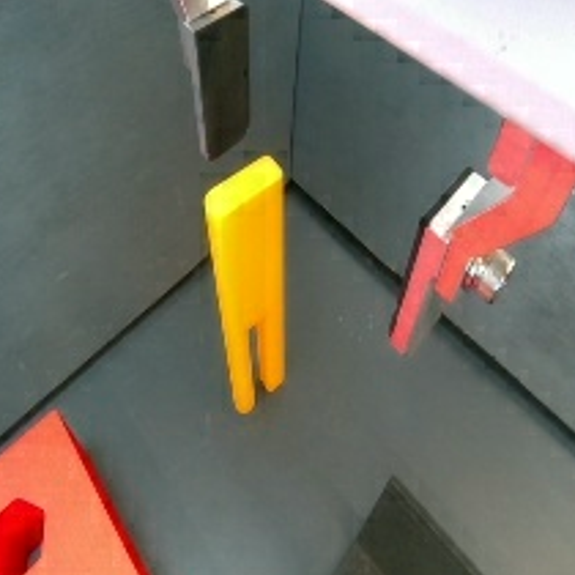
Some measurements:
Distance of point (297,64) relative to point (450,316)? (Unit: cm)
roughly 23.1 cm
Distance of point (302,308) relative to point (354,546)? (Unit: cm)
roughly 14.7 cm
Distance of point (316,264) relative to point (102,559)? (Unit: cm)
roughly 23.7 cm
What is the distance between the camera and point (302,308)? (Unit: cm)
roughly 35.8 cm
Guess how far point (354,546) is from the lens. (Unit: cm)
roughly 26.3 cm
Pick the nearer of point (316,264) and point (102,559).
point (102,559)
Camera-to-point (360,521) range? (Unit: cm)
roughly 27.7 cm
